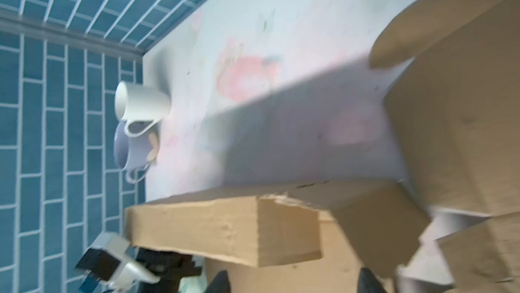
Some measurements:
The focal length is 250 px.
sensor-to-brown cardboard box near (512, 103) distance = 22 cm.
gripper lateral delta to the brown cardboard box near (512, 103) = 20 cm to the right.
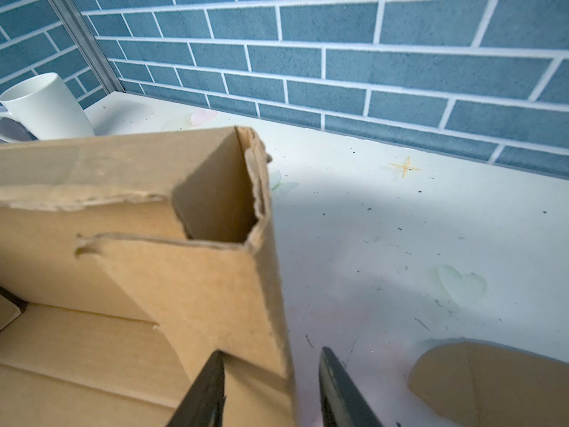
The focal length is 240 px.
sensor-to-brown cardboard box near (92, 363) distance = 20 cm.
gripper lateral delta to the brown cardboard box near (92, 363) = 14 cm to the left.
